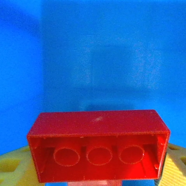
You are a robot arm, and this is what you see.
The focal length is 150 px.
Depth of the red brick at x=99, y=135 from the viewer (mm)? -> approximately 68 millimeters
From where this photo was taken, how far away is the surface at x=46, y=161 (mm)? -> approximately 78 millimeters
What is the distance between the camera and the surface at x=127, y=143 (mm)? -> approximately 70 millimeters
Let me know whether the surface at x=102, y=126 is farther from the camera than 48 millimeters. Return a boolean. -> true
I'd like to know the distance between the surface at x=163, y=152 and the red brick at x=99, y=135. Measure in mm. -> approximately 32 millimeters
i need the depth for the surface at x=67, y=140
Measure in mm. -> approximately 71 millimeters
Between the surface at x=46, y=161 and the surface at x=62, y=116, how far is it (mm)? -> approximately 24 millimeters
In this picture, how far from the camera is the surface at x=129, y=133 (mm)? -> approximately 67 millimeters
